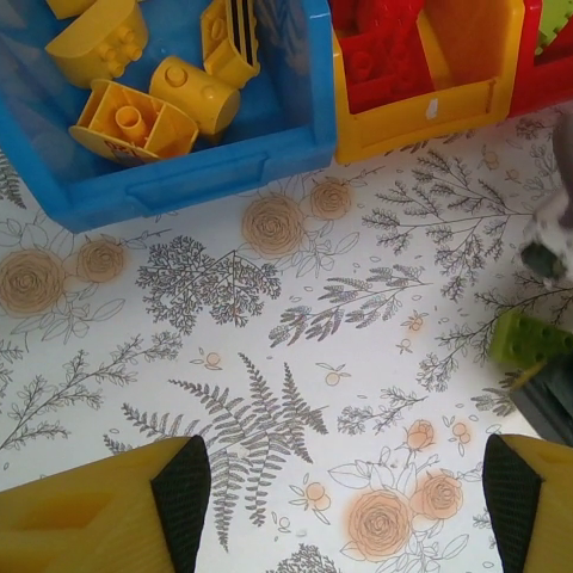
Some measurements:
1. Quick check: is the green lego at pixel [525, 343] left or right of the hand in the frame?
Right.
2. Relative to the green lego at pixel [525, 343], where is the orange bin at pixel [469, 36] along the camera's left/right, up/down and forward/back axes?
Left: 0.035 metres; up: 0.197 metres; forward: 0.001 metres.
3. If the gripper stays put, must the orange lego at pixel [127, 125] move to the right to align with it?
Yes.
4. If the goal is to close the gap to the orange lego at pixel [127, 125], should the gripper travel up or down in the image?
Up.
